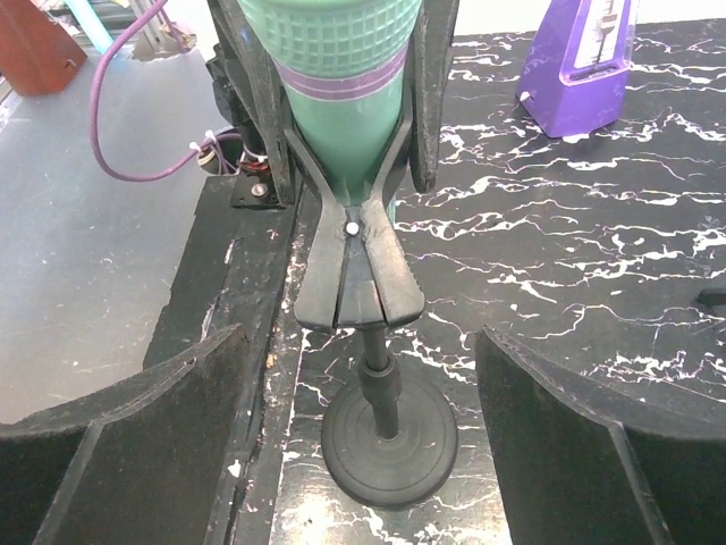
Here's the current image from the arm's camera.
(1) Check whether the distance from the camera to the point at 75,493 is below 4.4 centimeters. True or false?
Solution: False
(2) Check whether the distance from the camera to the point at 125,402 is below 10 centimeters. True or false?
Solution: True
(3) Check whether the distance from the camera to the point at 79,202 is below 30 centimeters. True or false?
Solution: False
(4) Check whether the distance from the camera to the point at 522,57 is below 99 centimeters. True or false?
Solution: True
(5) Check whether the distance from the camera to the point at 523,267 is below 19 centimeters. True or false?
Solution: False
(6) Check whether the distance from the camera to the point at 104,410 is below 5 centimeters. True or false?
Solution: False
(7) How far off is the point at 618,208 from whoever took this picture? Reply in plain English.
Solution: 46.2 centimeters, roughly.
